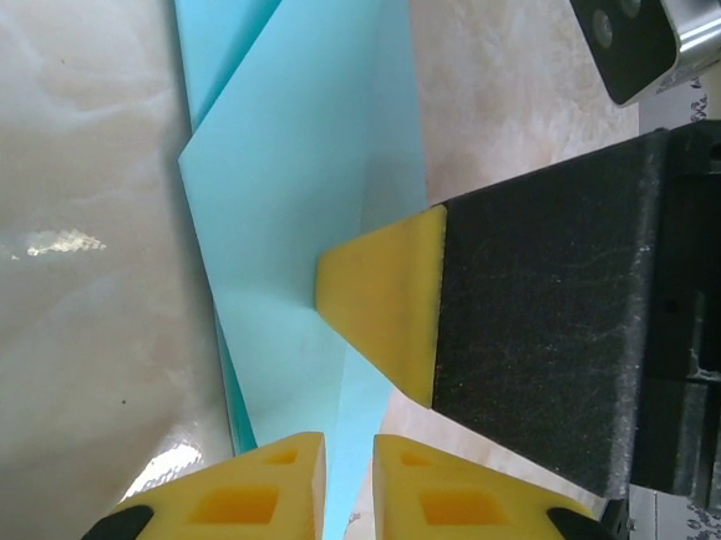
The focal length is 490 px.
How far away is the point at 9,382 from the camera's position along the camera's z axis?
7.5 cm

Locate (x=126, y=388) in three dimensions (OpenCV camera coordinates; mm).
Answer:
(-44, 22, 89)

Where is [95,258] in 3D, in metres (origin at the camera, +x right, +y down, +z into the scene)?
(-0.047, -0.002, 0.085)

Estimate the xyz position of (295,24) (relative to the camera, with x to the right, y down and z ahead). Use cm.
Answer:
(-1.6, -6.1, 12.1)

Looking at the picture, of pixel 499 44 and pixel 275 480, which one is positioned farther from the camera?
pixel 499 44

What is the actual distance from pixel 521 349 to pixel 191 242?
67 mm

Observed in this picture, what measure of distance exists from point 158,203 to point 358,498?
104 millimetres

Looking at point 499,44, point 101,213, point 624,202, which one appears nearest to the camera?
point 624,202

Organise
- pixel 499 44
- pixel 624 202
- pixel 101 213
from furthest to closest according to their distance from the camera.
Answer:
pixel 499 44, pixel 101 213, pixel 624 202

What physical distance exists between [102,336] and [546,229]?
76mm

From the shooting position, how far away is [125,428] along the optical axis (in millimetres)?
89

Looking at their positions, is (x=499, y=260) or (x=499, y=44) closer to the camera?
(x=499, y=260)

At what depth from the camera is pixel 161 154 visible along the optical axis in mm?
94

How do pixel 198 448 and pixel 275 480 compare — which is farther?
pixel 198 448

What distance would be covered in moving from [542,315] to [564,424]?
16 mm

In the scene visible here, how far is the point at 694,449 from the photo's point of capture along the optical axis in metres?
0.071

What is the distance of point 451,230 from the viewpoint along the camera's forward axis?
7.9cm

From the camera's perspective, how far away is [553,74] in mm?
279

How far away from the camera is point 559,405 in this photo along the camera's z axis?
0.069m

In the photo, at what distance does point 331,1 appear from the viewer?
0.433 feet

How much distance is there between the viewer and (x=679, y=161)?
0.068m

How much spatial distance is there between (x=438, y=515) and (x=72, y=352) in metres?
0.066
